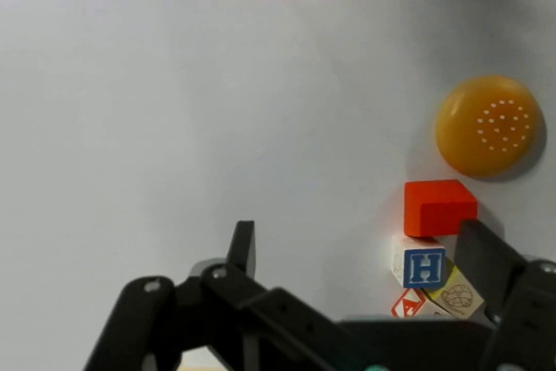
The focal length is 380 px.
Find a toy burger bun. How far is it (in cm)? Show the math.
Pixel: (489, 125)
Edges: (448, 94), (524, 156)
Apparent size = √((524 − 448)² + (156 − 94)²) = 98 px
Physical size ≈ 6.7 cm
Depth = focal length × physical size ÷ apparent size = 380 × 6.7 ÷ 98 = 26.0 cm
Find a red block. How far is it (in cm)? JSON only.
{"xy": [439, 208], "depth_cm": 24.6}
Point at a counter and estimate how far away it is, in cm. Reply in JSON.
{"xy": [109, 128], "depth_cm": 26.6}
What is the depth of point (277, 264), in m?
0.29
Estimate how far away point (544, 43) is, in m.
0.25
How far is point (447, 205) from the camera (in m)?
0.24
